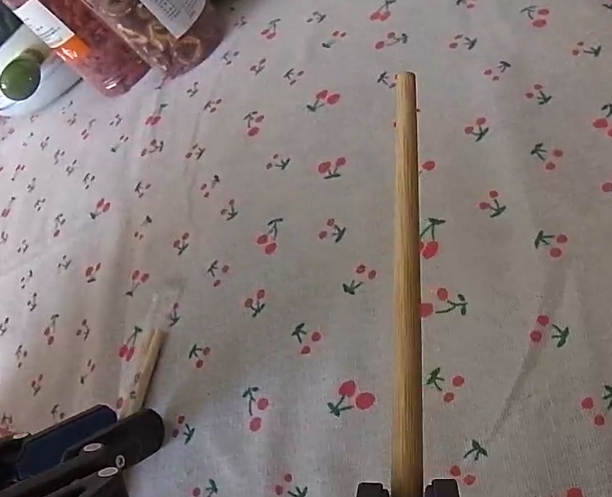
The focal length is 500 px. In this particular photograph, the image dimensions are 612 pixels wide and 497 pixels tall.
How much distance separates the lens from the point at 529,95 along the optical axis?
236 millimetres

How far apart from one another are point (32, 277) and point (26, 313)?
0.03 metres

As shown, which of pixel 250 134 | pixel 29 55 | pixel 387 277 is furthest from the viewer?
pixel 29 55

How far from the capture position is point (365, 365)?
21.2 centimetres

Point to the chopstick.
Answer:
(405, 294)

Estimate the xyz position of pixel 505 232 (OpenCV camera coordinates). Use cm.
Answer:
(7.1, -0.7, 21.0)

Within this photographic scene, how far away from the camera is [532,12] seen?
0.855ft

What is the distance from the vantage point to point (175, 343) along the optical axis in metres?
0.27

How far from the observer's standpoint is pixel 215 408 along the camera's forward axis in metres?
0.24

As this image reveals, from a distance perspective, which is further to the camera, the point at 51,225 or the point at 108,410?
the point at 51,225

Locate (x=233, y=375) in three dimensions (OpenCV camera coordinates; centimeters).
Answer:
(-3.0, 5.1, 24.1)

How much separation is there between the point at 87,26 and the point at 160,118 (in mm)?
89

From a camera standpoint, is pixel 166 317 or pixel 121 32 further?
pixel 121 32

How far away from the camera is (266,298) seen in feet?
0.83

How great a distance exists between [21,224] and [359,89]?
0.855ft

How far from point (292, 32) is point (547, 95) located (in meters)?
0.17

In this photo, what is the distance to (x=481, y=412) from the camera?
0.18m

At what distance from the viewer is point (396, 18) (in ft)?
1.00
